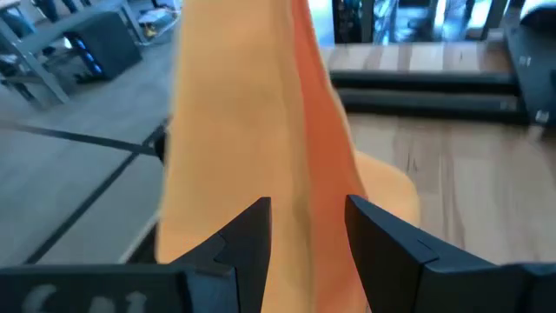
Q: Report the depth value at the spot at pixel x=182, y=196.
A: Approximately 16.9 cm.
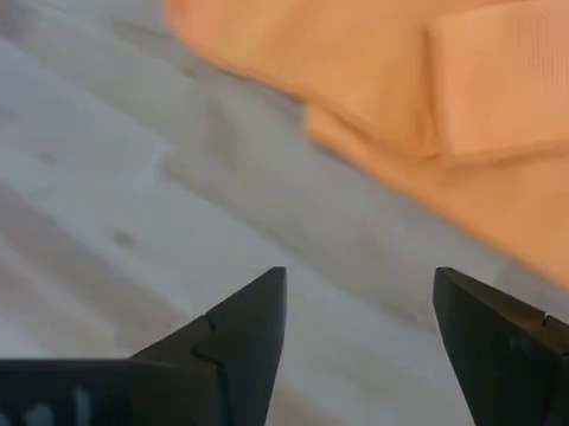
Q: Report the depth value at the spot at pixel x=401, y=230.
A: Approximately 21.4 cm.
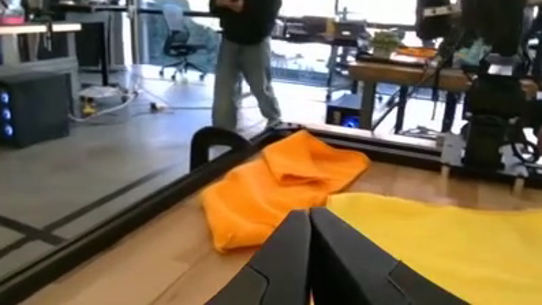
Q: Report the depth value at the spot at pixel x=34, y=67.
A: Approximately 335.3 cm.
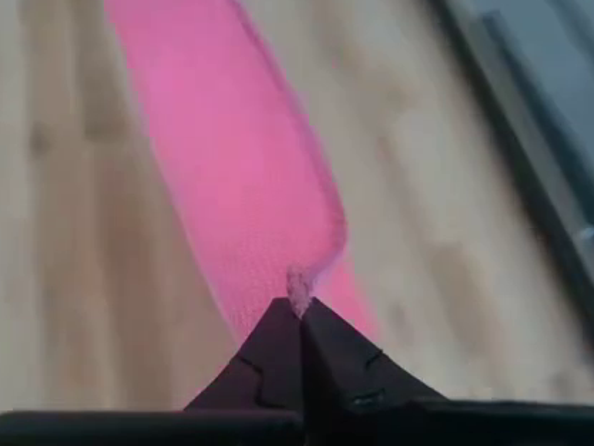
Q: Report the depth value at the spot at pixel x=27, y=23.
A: Approximately 39.4 cm.
